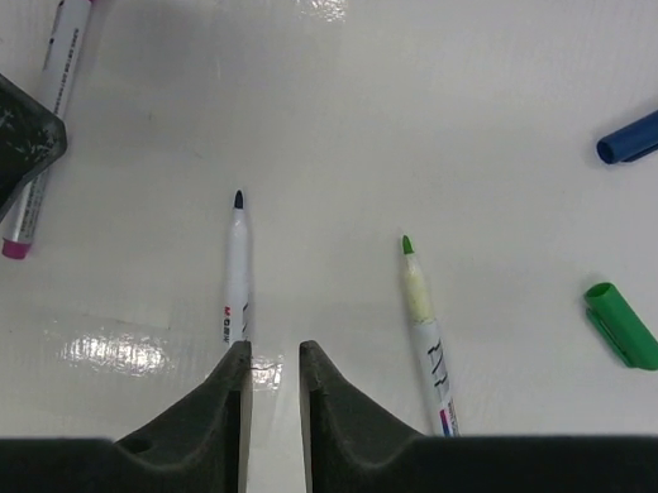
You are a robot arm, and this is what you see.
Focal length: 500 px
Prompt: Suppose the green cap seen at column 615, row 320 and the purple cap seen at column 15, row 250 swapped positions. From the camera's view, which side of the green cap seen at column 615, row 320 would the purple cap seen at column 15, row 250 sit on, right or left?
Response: right

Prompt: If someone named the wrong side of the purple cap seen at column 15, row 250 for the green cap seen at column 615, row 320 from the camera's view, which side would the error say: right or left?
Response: left

